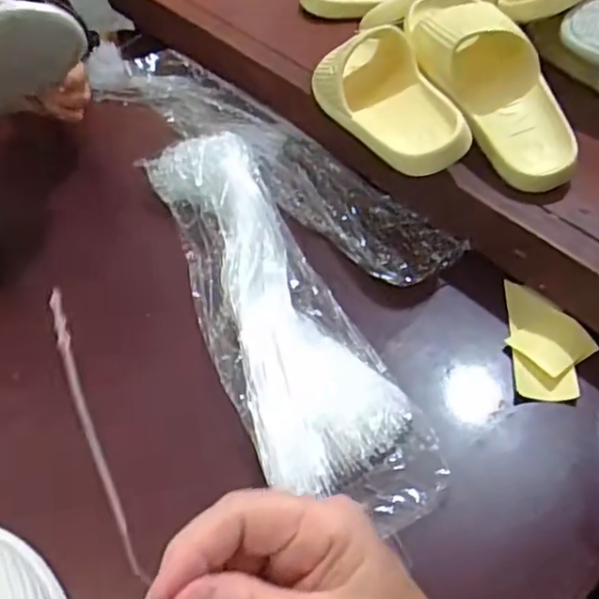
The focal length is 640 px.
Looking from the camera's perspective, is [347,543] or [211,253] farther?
[211,253]

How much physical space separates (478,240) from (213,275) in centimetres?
26.1

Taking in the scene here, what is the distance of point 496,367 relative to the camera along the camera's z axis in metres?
0.556

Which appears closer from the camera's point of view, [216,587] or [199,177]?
[216,587]

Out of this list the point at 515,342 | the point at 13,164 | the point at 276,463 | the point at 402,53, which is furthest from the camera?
the point at 13,164

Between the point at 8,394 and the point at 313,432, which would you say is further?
the point at 8,394

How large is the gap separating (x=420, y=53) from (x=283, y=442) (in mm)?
405

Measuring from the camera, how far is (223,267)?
2.073 feet

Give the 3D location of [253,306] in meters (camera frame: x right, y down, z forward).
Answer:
(-0.041, 0.006, 0.588)

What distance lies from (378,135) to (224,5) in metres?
0.393

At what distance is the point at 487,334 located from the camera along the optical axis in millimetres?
574

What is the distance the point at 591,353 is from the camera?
0.554 meters

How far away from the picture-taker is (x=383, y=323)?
601mm

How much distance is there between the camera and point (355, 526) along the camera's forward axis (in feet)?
0.774

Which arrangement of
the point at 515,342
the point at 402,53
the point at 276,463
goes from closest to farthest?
the point at 276,463 → the point at 515,342 → the point at 402,53

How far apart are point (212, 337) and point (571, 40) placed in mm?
488

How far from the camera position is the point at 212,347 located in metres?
0.572

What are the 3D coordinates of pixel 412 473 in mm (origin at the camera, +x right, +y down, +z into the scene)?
(89, 136, 494)

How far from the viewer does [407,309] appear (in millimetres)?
600

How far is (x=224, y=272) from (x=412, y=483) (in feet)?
0.889

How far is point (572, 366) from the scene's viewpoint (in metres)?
0.537

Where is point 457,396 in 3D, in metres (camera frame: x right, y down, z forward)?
(0.137, 0.084, 0.544)

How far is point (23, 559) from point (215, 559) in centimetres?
28.5
